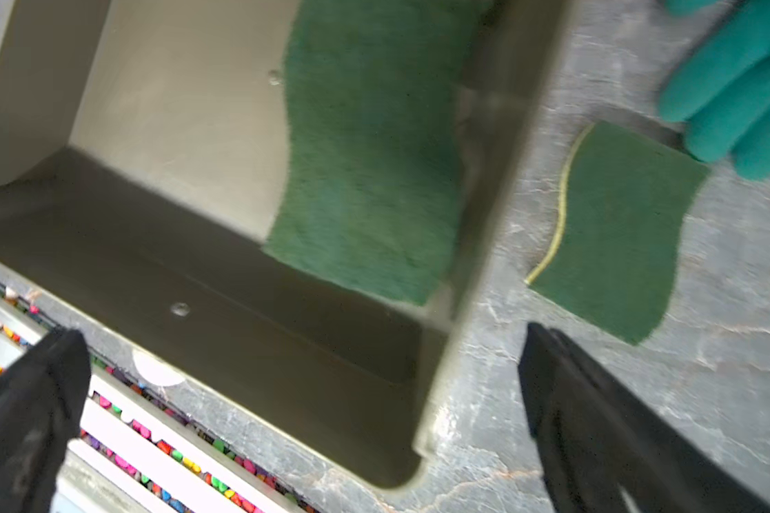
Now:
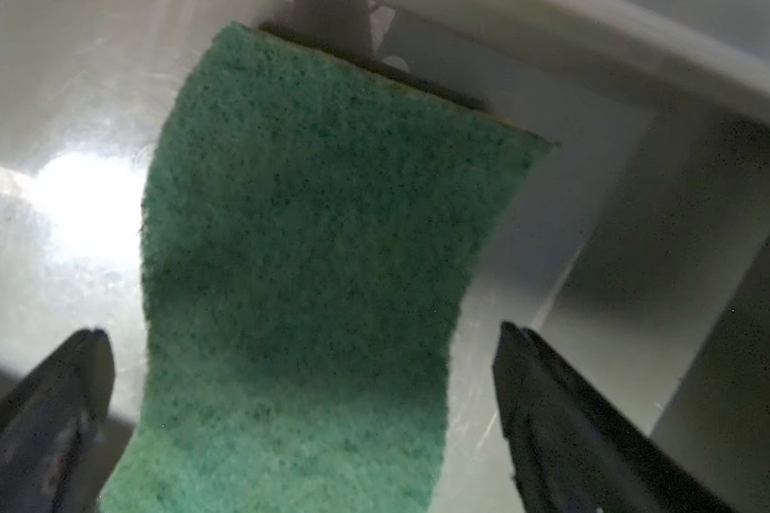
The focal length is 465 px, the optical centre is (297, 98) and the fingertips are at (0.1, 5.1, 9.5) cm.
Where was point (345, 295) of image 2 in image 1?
[388, 93]
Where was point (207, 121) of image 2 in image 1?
[312, 14]
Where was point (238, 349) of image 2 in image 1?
[335, 131]
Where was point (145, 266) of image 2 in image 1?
[285, 92]
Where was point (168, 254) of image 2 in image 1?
[295, 85]
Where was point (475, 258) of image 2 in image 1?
[453, 61]
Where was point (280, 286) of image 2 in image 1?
[353, 92]
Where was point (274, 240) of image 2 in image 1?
[347, 68]
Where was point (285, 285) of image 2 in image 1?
[355, 92]
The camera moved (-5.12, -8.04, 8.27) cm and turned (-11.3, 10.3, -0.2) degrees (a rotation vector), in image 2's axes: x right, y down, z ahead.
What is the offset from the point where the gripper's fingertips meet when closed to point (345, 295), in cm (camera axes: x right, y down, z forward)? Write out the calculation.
Same point in image 1: (388, 93)
Lens distortion: small
Without the rotation = (388, 93) rotated by (11.3, -10.3, 0.2) degrees = (304, 1)
Shift in y = 1 - 295 = -294 px
Pixels from centre = 1 - 98 = -97 px
Depth = (focal length * move down - pixels from centre * move ahead) / shift = (465 * (-8.04) - (-97) * 8.27) / (-294) = (-3738.6 - (-802.19)) / (-294) = -2936.41 / (-294) = 10.0 cm
Right of the camera ~ 1.0 cm
Down from the camera ~ 4.0 cm
From the fingertips = (right, down, depth) - fingertips = (1.0, 4.0, 10.0) - (0.1, 5.1, 9.5) = (0.9, -1.1, 0.5) cm
If I closed now, would that point be between the fingertips? maybe
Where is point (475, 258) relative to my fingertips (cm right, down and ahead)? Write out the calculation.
Same point in image 1: (453, 61)
Lens distortion: small
Without the rotation = (453, 61) rotated by (11.3, -10.3, 0.2) degrees = (368, -30)
Shift in y = -30 - 258 = -288 px
Pixels from centre = -30 - 98 = -128 px
Depth = (focal length * move down - pixels from centre * move ahead) / shift = (465 * (-8.04) - (-128) * 8.27) / (-288) = (-3738.6 - (-1058.56)) / (-288) = -2680.04 / (-288) = 9.3 cm
Right of the camera ~ 3.6 cm
Down from the camera ~ 3.0 cm
From the fingertips = (right, down, depth) - fingertips = (3.6, 3.0, 9.3) - (0.1, 5.1, 9.5) = (3.5, -2.1, -0.2) cm
If I closed now, would that point be between the fingertips? no
